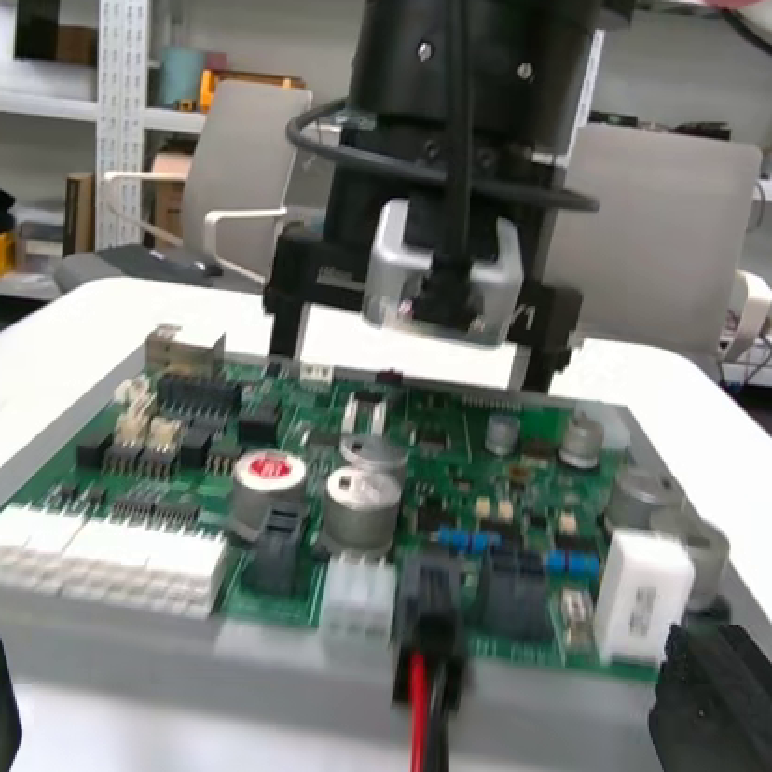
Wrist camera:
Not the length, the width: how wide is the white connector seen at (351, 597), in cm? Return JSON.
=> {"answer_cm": 1.5}
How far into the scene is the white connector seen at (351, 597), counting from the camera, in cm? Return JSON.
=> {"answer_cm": 15.3}
